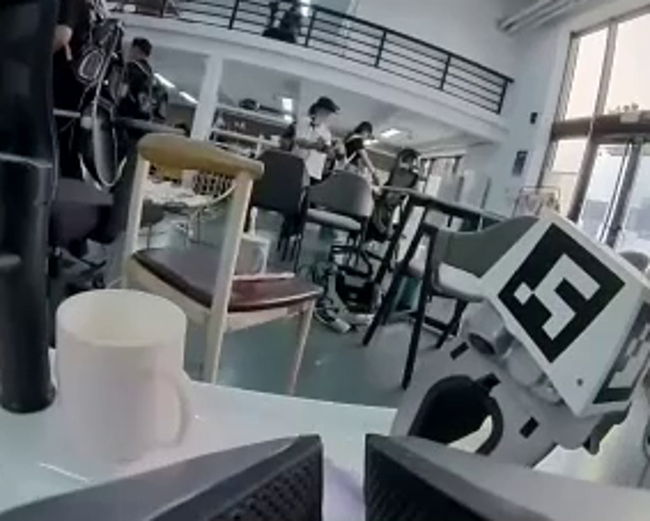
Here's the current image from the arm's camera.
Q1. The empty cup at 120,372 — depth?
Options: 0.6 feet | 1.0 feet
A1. 0.6 feet

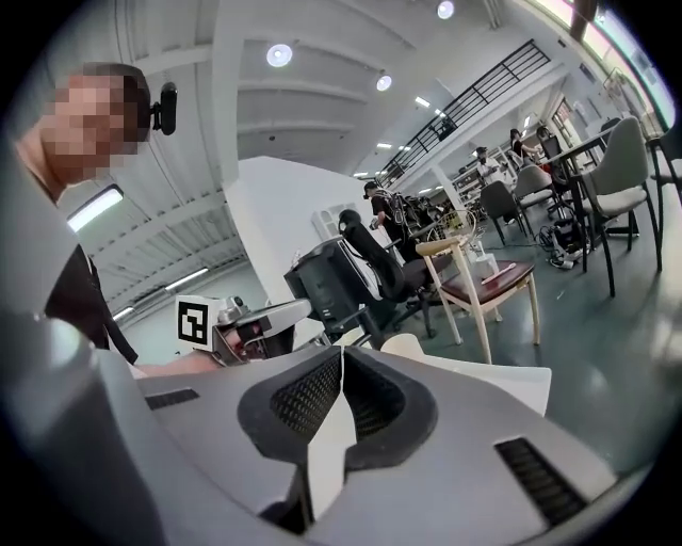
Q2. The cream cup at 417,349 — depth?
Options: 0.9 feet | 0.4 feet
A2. 0.9 feet

